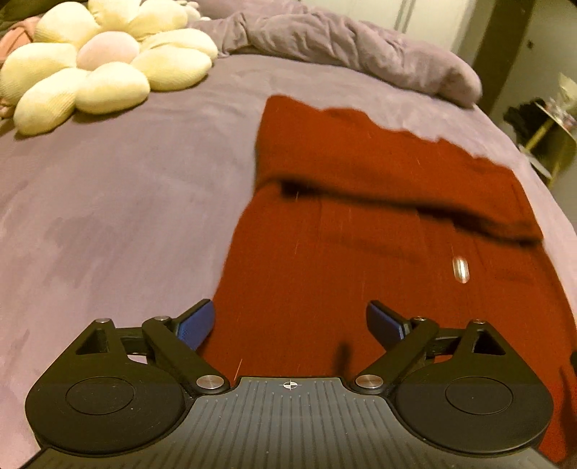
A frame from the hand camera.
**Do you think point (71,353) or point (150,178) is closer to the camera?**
Point (71,353)

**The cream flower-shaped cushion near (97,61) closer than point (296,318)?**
No

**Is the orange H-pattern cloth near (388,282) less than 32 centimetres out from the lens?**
Not in view

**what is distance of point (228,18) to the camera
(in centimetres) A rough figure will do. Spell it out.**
Sixty-two centimetres

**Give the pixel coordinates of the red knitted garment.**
(360,252)

